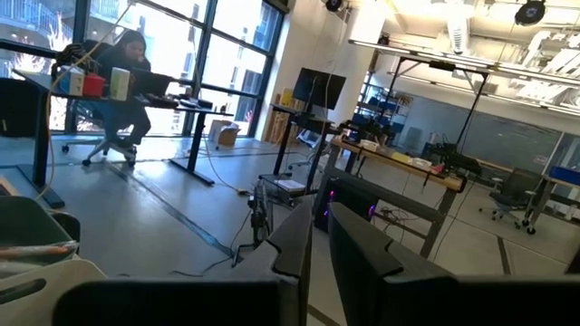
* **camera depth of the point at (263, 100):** 5.38 meters
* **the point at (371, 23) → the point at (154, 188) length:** 4.51 meters
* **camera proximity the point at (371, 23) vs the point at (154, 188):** The point at (154, 188)
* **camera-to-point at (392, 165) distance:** 2.73 meters
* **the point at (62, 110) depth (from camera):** 2.97 meters
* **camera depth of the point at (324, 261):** 2.33 meters
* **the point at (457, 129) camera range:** 4.51 meters
